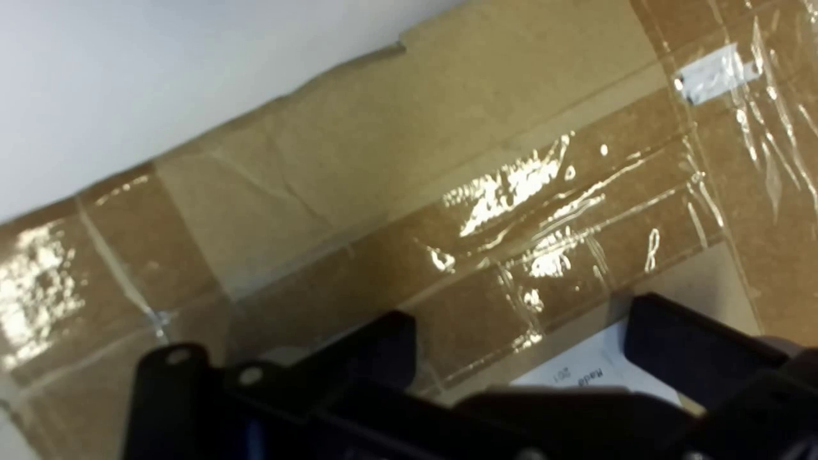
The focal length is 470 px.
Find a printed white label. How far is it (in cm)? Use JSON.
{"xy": [717, 72], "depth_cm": 15.0}
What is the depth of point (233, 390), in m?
0.093
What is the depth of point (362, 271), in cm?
14.3
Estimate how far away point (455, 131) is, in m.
0.142
